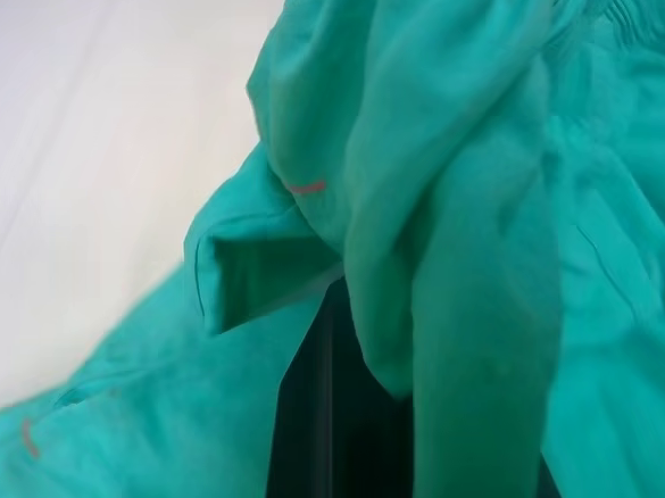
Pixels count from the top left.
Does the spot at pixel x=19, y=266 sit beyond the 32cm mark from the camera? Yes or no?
no
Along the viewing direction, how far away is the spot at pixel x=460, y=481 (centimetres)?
6.5cm
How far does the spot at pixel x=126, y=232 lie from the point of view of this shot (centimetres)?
22.9cm
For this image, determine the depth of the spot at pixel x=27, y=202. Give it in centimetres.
25.9cm
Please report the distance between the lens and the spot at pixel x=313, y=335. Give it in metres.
0.067m
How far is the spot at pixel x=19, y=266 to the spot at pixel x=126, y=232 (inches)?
2.4in
